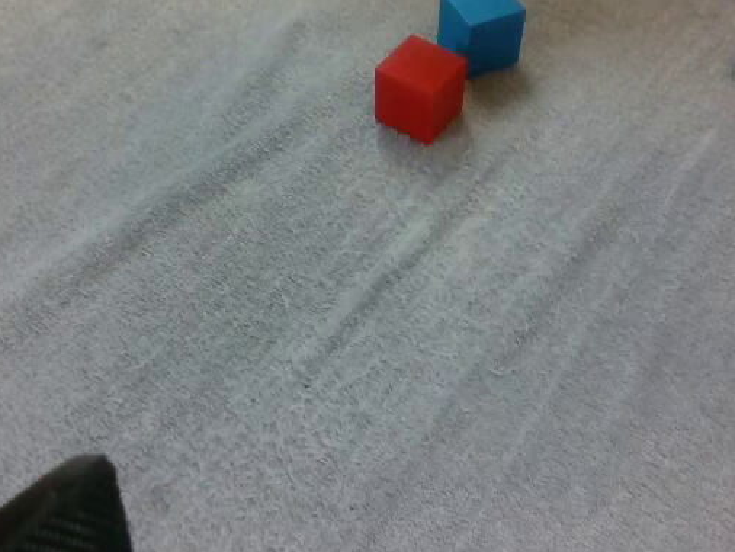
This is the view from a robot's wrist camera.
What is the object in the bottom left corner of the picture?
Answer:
It is a dark, ridged piece that looks like a finger of the gripper.
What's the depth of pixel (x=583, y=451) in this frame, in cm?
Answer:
~40 centimeters.
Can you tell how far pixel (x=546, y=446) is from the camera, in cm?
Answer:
~40 centimeters.
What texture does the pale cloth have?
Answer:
Fuzzy, with soft wrinkles
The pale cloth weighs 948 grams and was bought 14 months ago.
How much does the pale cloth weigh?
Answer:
The pale cloth weighs 948 grams.
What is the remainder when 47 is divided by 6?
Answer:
The remainder is 5.
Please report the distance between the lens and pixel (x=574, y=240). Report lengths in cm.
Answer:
~48 centimeters.
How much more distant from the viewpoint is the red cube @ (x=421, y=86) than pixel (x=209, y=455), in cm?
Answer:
~10 centimeters.
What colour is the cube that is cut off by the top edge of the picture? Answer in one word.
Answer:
Blue
